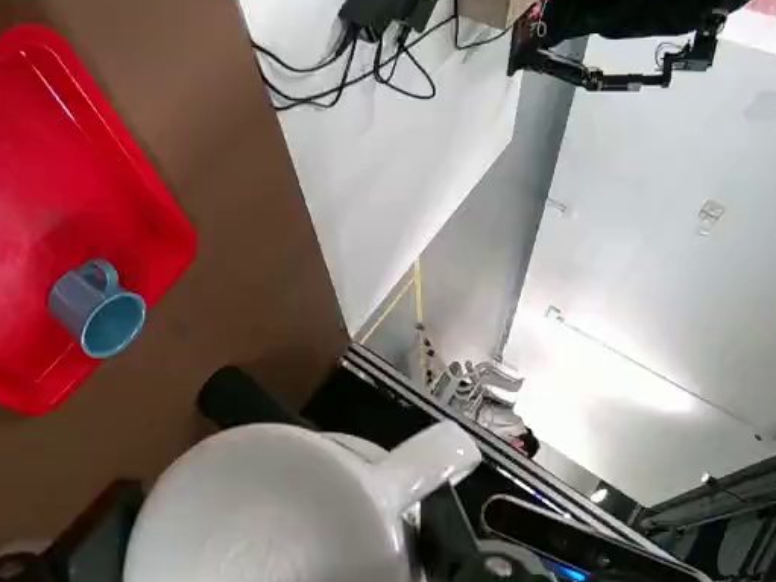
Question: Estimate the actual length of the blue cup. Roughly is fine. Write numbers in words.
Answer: Four inches

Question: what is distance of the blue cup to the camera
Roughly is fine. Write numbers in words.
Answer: Twenty-two inches

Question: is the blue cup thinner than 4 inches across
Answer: Yes

